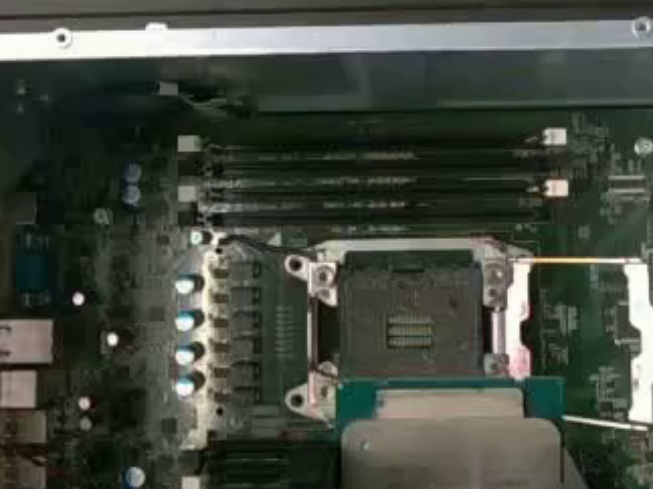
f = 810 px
Q1. How much distance separates the camera from the spot at (154, 467)? Report lengths in centimetres. Leave out the unit.
A1. 34.6

Q2. Depth to the spot at (512, 5), please. Report lengths in centimetres. Leave out the unit.
A2. 18.2

Q3. What distance is the spot at (431, 251) from the camera at? Report lengths in centimetres. Leave out the unit.
A3. 33.1

Q4. Which is nearer in depth, the spot at (241, 49) or the spot at (441, 209)?
A4. spot at (241, 49)

Q5. Estimate the distance from the camera to the spot at (288, 112). Report lengths in centimetres. Leave out the unit.
A5. 33.8

